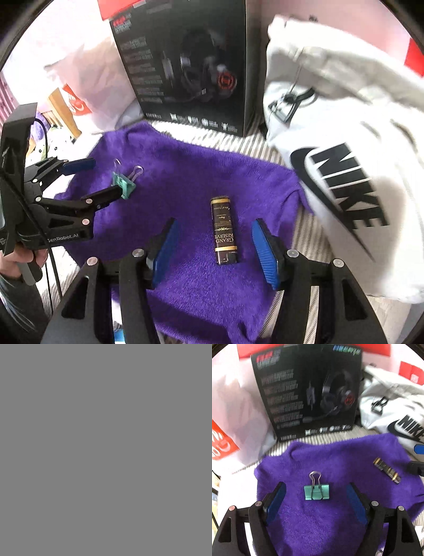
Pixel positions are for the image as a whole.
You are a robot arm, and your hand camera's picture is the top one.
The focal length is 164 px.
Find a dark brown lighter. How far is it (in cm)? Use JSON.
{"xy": [224, 234], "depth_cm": 16.7}
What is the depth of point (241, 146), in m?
0.249
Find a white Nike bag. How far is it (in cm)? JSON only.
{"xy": [344, 148], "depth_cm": 10.5}
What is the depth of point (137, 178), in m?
0.226
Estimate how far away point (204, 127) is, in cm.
27.0
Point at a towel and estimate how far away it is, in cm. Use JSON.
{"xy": [196, 169], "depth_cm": 21.7}
